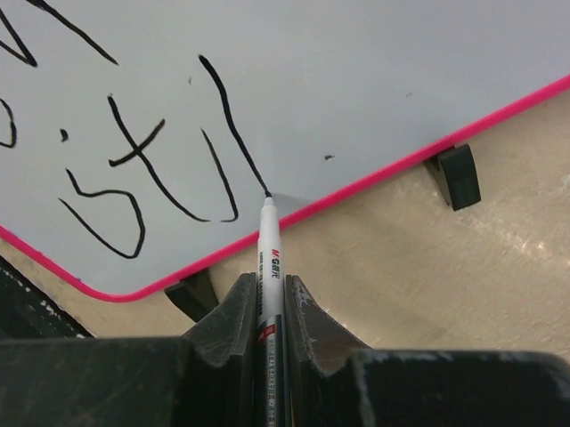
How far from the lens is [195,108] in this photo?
16.1 centimetres

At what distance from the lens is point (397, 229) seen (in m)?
0.206

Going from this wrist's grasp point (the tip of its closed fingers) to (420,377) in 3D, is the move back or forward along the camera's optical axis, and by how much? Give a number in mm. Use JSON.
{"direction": "back", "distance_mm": 116}

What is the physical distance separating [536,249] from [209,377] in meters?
0.199

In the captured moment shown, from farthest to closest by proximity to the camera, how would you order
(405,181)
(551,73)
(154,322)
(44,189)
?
1. (154,322)
2. (405,181)
3. (44,189)
4. (551,73)

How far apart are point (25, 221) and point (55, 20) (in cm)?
10.3

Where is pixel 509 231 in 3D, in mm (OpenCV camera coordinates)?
(110, 9, 190)

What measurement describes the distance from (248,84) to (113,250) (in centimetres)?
11.7

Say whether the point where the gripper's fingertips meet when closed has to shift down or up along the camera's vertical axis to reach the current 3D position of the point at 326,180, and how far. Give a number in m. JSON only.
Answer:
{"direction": "up", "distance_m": 0.044}

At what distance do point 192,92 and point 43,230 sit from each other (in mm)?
111

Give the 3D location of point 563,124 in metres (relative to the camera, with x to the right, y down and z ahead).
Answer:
(0.131, -0.042, 0.183)

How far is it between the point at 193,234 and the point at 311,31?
11.4cm

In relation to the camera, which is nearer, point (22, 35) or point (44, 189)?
point (22, 35)

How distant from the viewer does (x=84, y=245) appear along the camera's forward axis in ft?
0.666

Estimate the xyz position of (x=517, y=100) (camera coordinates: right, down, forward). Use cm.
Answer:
(10.0, -4.9, 16.7)

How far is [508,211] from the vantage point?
190 millimetres

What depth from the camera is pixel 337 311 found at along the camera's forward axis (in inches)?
8.47

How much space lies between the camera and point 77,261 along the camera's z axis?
0.688 ft

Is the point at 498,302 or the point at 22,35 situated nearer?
the point at 22,35

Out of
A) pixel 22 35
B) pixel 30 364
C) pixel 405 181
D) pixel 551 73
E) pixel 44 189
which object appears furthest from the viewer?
pixel 405 181

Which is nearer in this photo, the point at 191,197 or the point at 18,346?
the point at 18,346

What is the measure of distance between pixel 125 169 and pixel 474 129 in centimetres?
16.0

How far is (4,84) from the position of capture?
0.149 meters

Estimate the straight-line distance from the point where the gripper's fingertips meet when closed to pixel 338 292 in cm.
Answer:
7.7

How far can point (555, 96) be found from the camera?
184mm

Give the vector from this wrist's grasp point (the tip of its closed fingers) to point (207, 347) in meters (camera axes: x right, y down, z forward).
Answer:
(-0.011, -0.002, -0.072)

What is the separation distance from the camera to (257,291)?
0.388 feet
